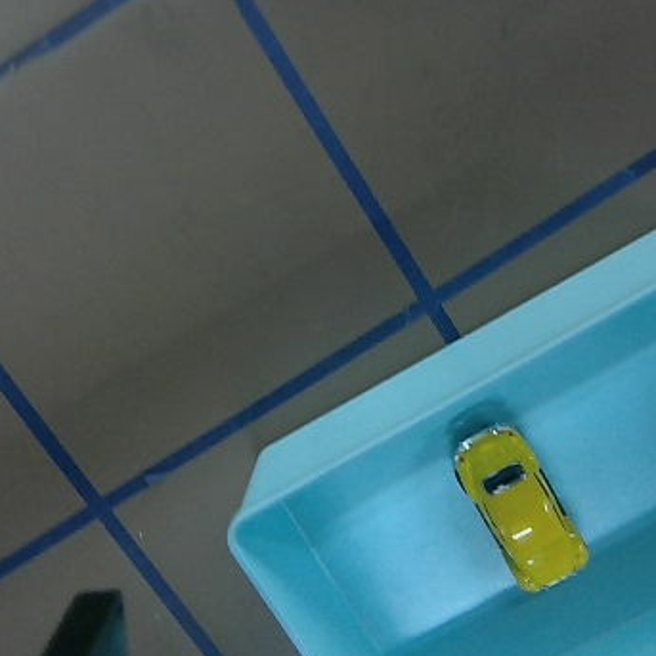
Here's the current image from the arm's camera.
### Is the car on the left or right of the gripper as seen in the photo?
right

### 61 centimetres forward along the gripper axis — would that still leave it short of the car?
no

